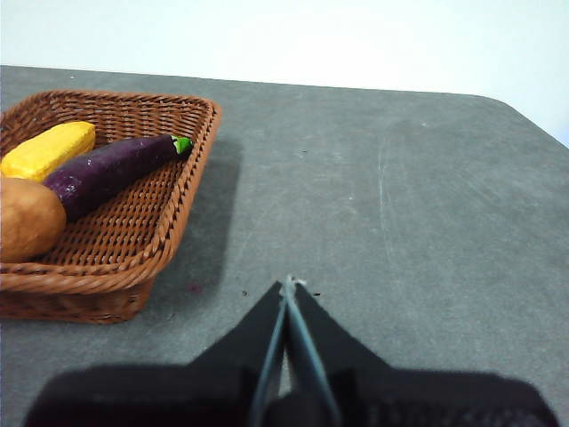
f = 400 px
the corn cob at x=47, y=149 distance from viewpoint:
0.331 meters
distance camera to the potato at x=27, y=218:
0.246 meters
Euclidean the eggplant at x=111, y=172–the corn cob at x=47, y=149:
0.057 meters
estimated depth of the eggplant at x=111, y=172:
0.328 meters
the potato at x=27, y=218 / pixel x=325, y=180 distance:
0.276 meters
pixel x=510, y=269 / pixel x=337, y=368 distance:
0.307 meters
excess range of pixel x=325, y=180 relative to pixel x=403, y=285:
0.128 meters
